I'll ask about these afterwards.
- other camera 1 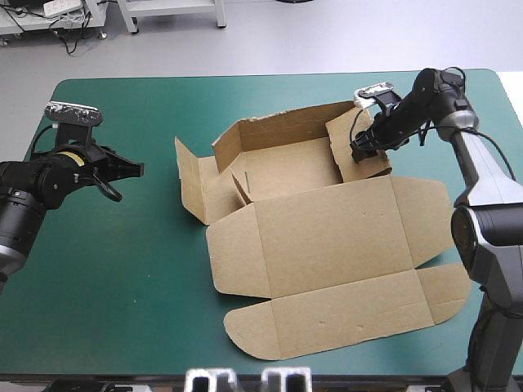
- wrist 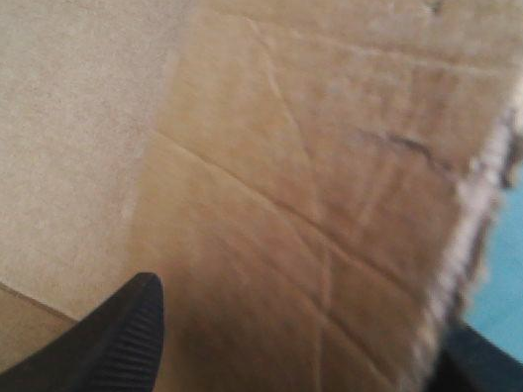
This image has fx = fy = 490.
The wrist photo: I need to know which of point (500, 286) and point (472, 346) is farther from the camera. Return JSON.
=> {"result": "point (500, 286)"}
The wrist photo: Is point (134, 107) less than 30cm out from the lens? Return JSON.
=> {"result": true}
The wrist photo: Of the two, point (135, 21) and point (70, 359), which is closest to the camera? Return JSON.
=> {"result": "point (70, 359)"}
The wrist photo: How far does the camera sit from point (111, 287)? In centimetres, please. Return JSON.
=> {"result_cm": 20.5}
